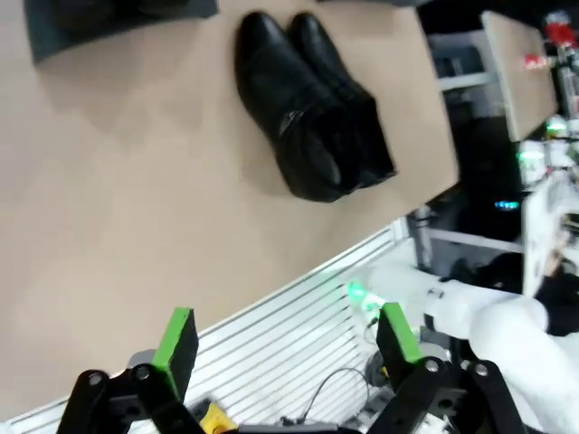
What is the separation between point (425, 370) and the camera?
91mm

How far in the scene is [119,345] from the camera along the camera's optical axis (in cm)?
34.9

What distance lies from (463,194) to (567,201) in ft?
3.20

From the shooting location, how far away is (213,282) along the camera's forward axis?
409mm

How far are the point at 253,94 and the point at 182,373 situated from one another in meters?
0.35

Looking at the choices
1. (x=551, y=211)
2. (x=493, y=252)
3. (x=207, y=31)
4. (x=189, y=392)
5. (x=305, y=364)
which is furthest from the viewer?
(x=493, y=252)

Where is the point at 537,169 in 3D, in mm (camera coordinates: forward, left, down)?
(1241, -1195, -253)

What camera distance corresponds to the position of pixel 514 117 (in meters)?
1.16

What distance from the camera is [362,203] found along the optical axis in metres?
0.53

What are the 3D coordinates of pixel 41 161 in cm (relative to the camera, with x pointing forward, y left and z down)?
(28.5, 27.3, -6.7)

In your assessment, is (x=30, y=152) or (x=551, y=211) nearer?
(x=30, y=152)

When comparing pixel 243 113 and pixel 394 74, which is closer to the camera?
pixel 243 113

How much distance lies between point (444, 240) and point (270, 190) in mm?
1754

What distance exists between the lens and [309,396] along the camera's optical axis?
0.69 metres

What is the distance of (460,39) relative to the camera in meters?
1.64

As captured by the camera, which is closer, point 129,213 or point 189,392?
point 129,213

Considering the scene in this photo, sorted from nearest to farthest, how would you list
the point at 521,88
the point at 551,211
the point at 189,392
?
the point at 189,392
the point at 521,88
the point at 551,211

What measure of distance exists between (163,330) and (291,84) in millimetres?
342

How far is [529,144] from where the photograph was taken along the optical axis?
1.21 meters

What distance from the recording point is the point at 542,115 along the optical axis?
143.1cm

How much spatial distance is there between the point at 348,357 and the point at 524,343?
433mm

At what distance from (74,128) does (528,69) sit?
1992 mm

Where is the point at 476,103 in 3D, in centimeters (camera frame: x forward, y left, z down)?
(206.8, -140.3, -88.8)
